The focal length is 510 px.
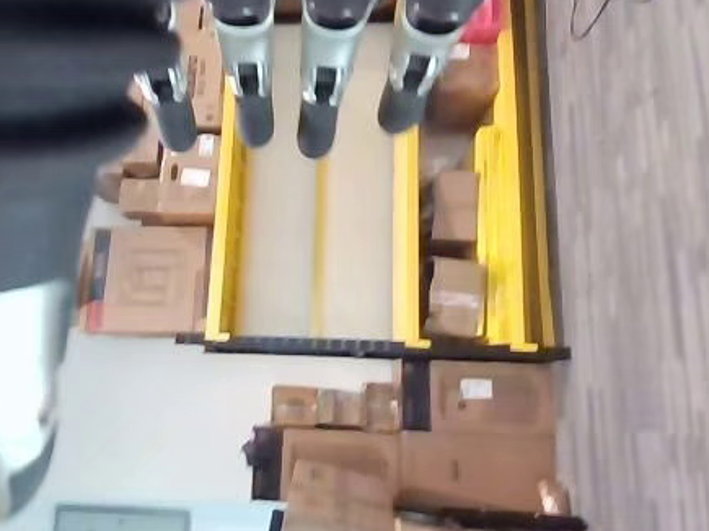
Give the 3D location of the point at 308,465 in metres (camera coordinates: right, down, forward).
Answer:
(-0.144, 0.621, 1.588)

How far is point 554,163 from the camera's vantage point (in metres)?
1.872

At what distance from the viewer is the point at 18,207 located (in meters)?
0.058

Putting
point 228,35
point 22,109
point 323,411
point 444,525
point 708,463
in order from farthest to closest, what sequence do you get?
point 323,411 > point 444,525 > point 708,463 > point 228,35 > point 22,109

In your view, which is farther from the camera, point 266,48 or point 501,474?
point 501,474

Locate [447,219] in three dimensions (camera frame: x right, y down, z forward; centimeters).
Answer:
(29.1, -15.0, 175.4)

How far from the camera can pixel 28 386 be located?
8.7 cm

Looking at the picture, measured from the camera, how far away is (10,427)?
0.088 metres

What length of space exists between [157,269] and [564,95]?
1537 millimetres

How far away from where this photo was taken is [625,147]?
1487mm

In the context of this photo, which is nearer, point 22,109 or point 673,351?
point 22,109

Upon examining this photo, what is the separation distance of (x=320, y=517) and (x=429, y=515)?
381mm

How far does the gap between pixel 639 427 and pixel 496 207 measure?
72.5cm

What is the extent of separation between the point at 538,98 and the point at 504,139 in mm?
255

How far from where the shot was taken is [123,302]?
1.856 m

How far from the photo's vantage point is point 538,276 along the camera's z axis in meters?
1.799

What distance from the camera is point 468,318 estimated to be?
5.470ft

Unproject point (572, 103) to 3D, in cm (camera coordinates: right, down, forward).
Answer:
(66.7, -50.7, 177.6)

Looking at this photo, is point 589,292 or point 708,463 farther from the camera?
point 589,292

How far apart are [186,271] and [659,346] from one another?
1.464 m

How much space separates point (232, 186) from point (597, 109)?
1.216 metres

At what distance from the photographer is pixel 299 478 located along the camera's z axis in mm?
1522

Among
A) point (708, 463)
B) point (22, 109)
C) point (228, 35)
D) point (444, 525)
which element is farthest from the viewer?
point (444, 525)
